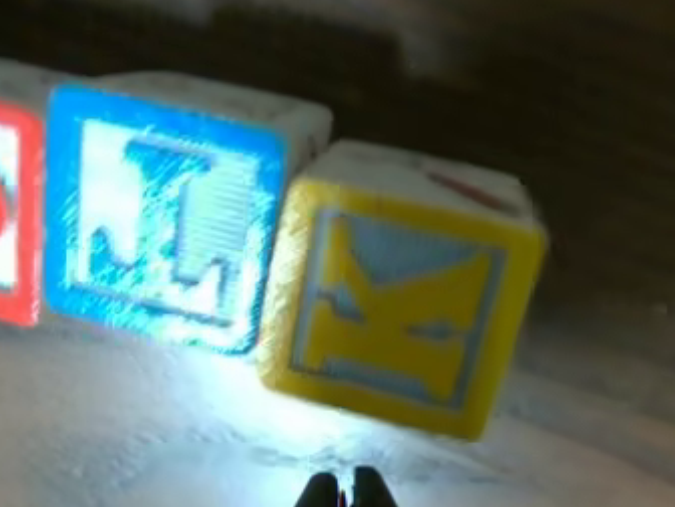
Q1. How far is the surface at (372, 316) from the surface at (332, 375), in cm?
A1. I'd say 1 cm.

Q2. what is distance of the surface at (569, 485) to the camera
(in cm)
A2. Its depth is about 11 cm.

Q3. So which is further, the surface at (448, 326) or the surface at (163, 485)?
A3. The surface at (163, 485) is the more distant one.

Q4. What's the depth to the surface at (332, 375), in cm?
A4. 8 cm or so.

Q5. Compute the depth of the surface at (372, 316) in camera coordinates. (in cm)
A5. The camera is 8 cm from the surface at (372, 316).

Q6. Along the viewing direction, how far away is the surface at (45, 55), in cm?
A6. About 11 cm from the camera.

Q7. From the camera, how far is the surface at (541, 5), in cm?
A7. It's about 9 cm away.

Q8. The surface at (45, 55) and the surface at (163, 485): distance, in cm?
A8. My estimate is 8 cm.

